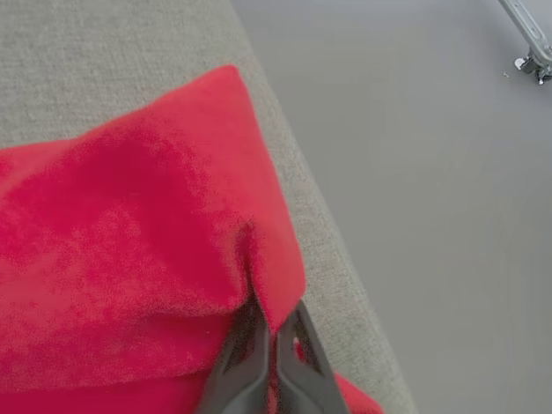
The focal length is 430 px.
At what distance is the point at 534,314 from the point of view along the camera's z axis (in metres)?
0.416

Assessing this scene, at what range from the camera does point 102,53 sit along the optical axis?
180mm

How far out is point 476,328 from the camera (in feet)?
1.351

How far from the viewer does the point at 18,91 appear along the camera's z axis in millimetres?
192

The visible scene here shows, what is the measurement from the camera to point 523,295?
1.397ft

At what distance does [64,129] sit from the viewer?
0.609 feet
